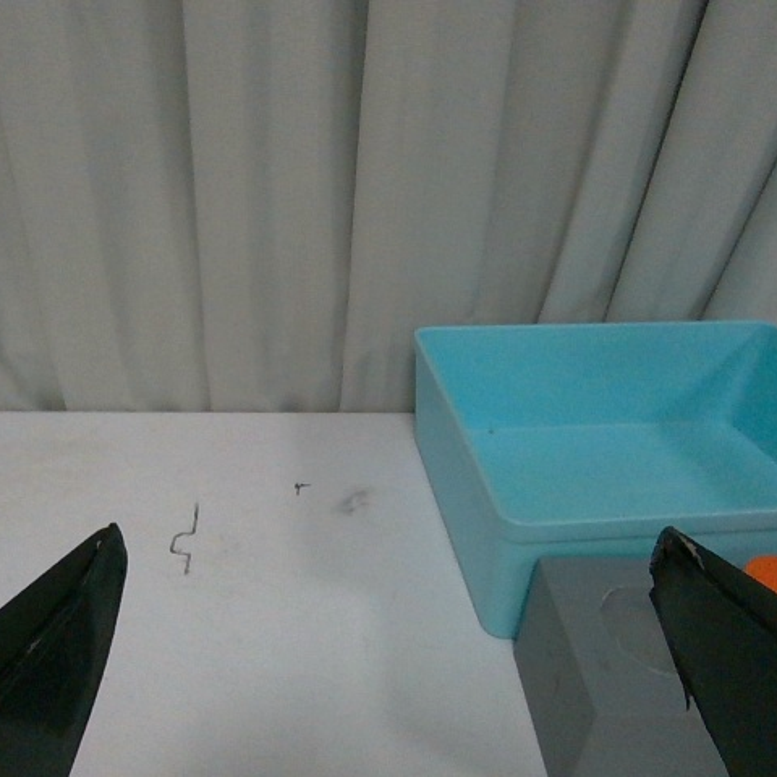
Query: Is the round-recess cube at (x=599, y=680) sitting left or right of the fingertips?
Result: right
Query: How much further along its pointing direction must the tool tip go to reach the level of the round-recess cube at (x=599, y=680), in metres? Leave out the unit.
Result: 0.102
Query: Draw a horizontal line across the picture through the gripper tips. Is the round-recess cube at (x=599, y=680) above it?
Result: no
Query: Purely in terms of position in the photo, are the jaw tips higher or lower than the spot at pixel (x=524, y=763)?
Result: higher
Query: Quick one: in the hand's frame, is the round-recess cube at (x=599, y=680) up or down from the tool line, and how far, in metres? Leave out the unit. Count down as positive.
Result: 0.176
